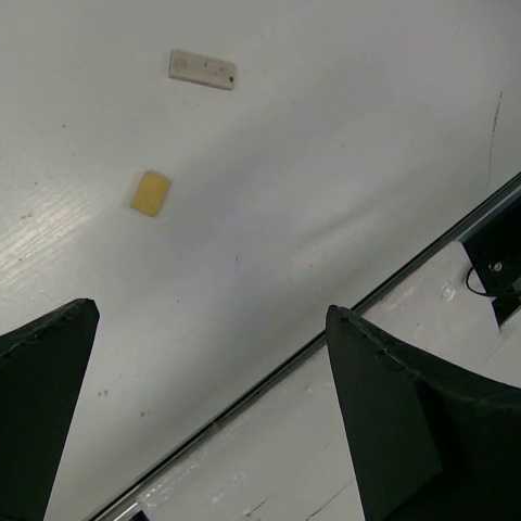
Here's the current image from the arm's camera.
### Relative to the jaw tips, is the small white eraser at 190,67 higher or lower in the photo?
higher

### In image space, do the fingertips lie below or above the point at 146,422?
above

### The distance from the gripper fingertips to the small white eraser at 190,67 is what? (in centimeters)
26.8

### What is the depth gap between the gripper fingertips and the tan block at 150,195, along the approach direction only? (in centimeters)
18.2

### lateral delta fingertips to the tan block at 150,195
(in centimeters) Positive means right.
-5.7

